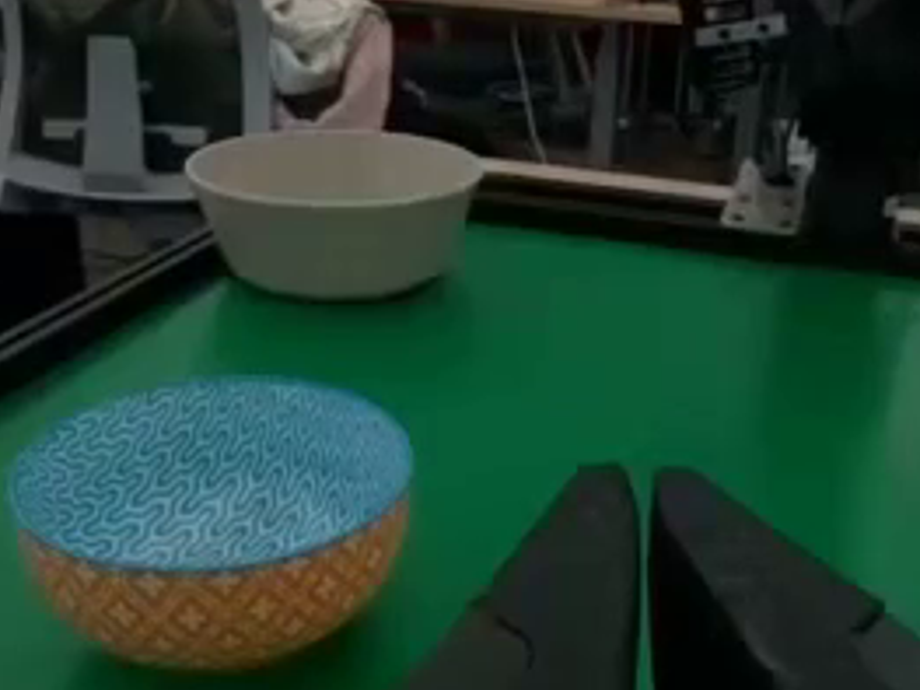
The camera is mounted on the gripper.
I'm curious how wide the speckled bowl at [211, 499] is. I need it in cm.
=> 11.2cm
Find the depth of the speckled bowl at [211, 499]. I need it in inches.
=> 14.6in
